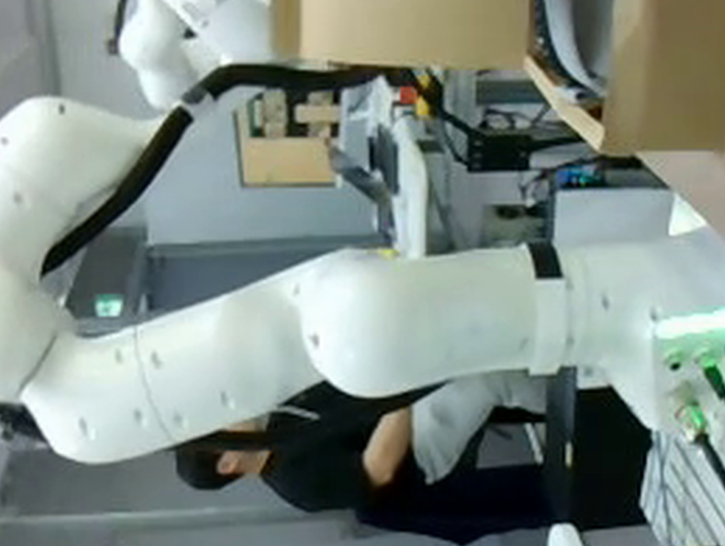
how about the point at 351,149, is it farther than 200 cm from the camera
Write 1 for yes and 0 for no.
1
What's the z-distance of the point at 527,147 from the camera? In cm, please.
Around 248.3 cm.
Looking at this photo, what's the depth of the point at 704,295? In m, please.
Around 0.867 m.
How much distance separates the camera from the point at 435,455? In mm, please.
Around 2966 mm.
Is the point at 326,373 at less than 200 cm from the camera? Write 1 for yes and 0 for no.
1
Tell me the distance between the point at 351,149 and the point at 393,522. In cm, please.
Around 130.3 cm.
